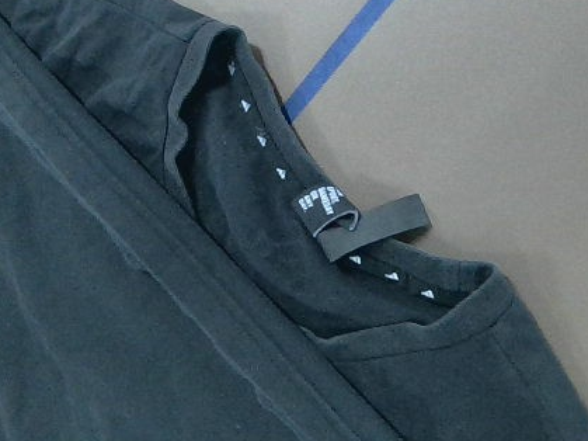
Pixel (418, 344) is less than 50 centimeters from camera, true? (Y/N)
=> Y
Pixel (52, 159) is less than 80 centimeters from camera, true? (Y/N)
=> Y
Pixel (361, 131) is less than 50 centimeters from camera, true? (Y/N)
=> Y
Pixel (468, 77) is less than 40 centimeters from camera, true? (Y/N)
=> Y
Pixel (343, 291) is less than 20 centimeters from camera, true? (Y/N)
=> N
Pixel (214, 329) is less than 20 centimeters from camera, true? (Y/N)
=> N
